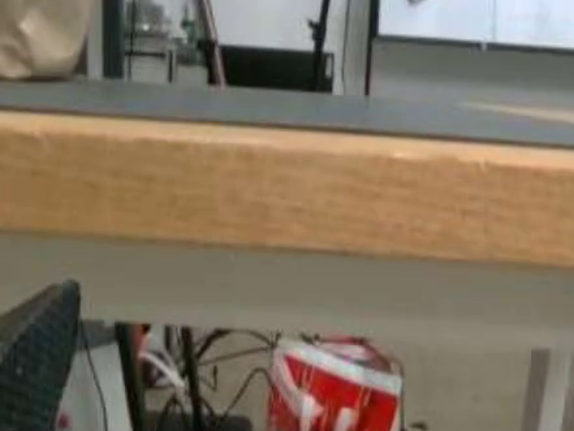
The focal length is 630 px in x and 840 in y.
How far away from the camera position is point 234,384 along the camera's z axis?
1.94 metres

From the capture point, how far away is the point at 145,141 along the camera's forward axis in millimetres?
161

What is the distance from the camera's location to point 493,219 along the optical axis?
163mm

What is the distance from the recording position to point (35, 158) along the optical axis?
16.1cm

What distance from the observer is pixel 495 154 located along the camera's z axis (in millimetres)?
164

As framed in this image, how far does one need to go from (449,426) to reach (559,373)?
114.9cm

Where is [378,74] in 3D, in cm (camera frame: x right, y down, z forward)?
(41.0, -46.7, 290.0)

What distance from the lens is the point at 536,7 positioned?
254.2 cm

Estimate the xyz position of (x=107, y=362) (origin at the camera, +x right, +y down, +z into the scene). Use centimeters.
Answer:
(-32.1, 19.9, 112.4)

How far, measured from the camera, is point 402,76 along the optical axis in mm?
2895

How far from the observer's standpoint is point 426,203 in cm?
16.3

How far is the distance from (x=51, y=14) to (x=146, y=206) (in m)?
0.26

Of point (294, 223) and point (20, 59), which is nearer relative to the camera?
point (294, 223)

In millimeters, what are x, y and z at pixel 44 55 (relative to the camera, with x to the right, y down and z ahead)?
(-148, -73, 393)

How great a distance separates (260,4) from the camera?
9.128ft

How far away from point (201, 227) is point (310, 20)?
8.867 ft

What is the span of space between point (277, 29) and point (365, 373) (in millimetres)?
1711

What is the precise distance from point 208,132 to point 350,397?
3.889 ft

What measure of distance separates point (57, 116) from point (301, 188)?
6.9cm
